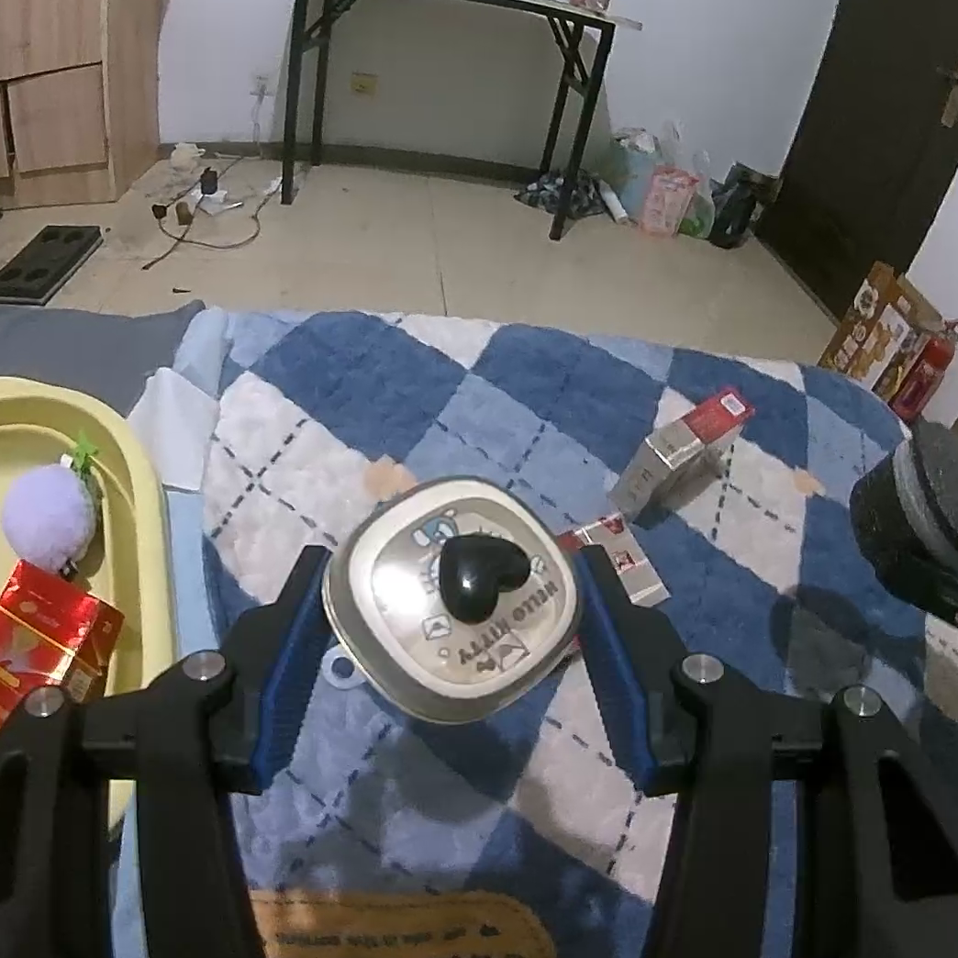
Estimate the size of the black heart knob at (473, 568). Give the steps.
Physical span ~ 1.4 cm
Edges: (446, 539), (500, 596)
Span in the image = sqrt((500 - 446)**2 + (596 - 539)**2) = 79 px
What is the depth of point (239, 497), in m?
0.28
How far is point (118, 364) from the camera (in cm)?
34.1
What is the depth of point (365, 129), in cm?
184.7
